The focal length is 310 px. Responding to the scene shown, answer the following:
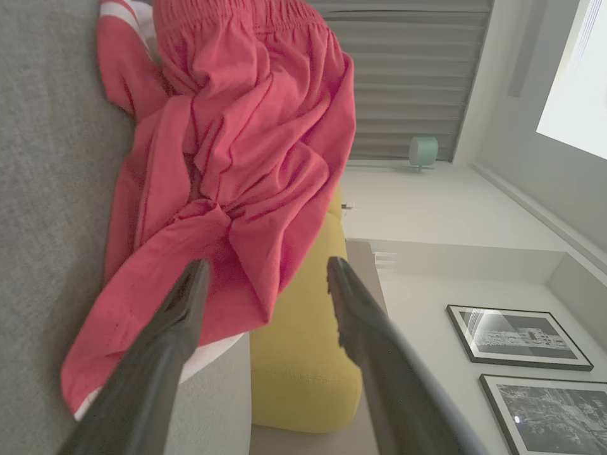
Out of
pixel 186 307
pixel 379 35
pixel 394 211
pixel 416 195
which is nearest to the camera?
pixel 186 307

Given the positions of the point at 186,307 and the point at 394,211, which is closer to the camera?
the point at 186,307

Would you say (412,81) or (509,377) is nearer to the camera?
(509,377)

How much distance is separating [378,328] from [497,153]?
13.108 ft

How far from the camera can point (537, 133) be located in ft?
9.551

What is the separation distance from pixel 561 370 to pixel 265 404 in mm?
1551

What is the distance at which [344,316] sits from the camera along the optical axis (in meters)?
0.086

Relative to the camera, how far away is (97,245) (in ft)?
0.435

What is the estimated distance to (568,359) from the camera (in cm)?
163.7

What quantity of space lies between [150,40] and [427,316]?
207.0cm

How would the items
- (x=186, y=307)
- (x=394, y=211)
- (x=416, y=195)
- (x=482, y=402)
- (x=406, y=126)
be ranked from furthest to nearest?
(x=406, y=126) → (x=416, y=195) → (x=394, y=211) → (x=482, y=402) → (x=186, y=307)

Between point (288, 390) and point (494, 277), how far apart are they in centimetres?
194.5

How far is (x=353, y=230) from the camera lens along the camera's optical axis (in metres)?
2.273

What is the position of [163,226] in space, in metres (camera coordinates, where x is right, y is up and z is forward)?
(-0.064, 0.001, 0.136)

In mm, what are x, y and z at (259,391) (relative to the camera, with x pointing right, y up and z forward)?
(-129, -489, 887)

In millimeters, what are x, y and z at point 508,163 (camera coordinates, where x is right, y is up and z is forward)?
(2000, 626, 3258)

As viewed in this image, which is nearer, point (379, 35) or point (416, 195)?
point (416, 195)

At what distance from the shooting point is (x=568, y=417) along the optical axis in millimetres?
1360

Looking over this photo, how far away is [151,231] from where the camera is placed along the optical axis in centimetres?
13.3

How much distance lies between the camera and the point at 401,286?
2176 millimetres

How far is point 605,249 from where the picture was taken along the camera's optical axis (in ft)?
7.075

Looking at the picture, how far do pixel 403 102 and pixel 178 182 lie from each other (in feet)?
12.809

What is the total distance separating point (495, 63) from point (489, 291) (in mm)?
2476
